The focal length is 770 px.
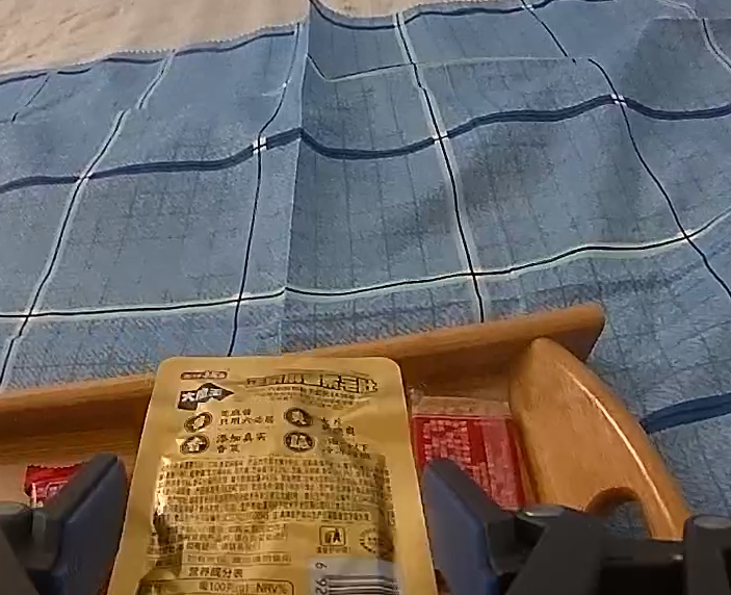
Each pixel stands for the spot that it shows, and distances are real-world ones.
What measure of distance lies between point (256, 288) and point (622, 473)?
18.9 centimetres

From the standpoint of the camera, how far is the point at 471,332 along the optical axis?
0.29 m

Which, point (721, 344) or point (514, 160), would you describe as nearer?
point (721, 344)

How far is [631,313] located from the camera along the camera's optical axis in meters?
0.32

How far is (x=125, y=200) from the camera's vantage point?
41.0cm

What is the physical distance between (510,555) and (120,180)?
14.94 inches

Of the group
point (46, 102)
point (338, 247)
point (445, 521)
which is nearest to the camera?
point (445, 521)

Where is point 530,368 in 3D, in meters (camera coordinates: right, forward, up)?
(0.061, 0.280, -0.026)

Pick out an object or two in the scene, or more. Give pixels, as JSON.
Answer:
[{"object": "gold foil pouch", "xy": [272, 515]}]

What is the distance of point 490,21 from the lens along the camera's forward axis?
1.838 ft

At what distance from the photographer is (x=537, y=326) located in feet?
0.94

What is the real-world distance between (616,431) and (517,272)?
126mm

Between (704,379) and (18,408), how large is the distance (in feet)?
0.87

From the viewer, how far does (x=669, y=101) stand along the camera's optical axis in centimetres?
43.3

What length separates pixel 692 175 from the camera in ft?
1.24

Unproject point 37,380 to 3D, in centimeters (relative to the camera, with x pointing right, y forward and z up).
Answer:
(-14.5, 32.5, -3.8)

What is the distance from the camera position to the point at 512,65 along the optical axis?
1.611ft

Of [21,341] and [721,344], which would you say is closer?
[721,344]
